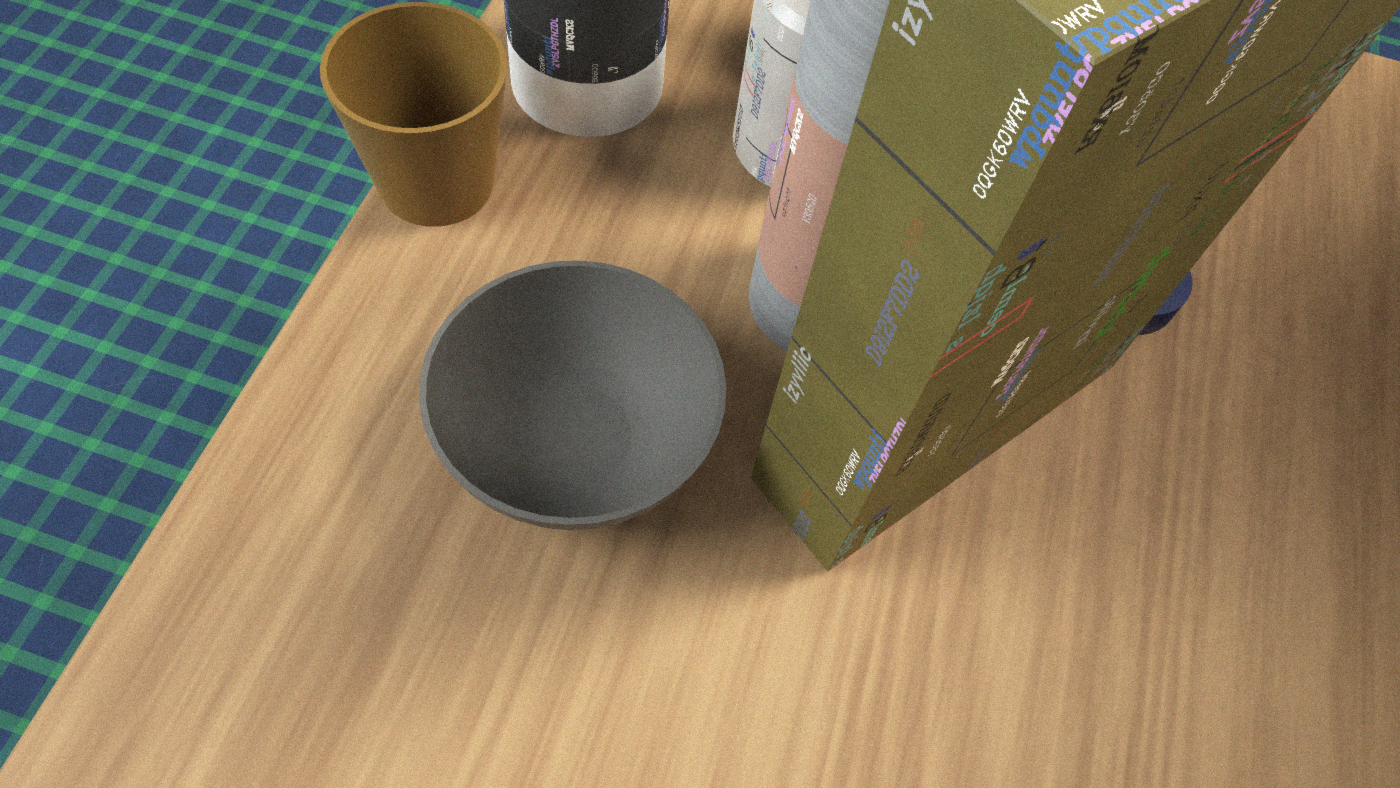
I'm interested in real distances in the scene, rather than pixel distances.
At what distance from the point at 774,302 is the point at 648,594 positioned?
0.153 m

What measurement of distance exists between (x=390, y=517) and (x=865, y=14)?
0.292 m

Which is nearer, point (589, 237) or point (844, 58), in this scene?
point (844, 58)

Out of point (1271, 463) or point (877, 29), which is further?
point (1271, 463)

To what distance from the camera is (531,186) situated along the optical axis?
1.921ft

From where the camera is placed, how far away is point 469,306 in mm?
485

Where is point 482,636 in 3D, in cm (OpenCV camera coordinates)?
(-9.3, 10.3, 46.1)

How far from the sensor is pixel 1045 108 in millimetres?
245

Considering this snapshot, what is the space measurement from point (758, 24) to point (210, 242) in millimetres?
1029

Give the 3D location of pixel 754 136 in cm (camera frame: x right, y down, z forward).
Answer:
(2.9, -13.7, 57.3)

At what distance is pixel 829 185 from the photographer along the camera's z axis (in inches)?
17.29

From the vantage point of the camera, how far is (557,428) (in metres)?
0.509

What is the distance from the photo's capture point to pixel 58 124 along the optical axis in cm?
140.5

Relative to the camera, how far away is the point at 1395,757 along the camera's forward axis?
0.468 m

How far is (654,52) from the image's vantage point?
0.580 metres

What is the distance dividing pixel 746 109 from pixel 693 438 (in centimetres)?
19.1

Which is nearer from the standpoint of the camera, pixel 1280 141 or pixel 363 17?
pixel 1280 141

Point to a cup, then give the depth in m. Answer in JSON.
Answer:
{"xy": [419, 89], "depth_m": 0.565}
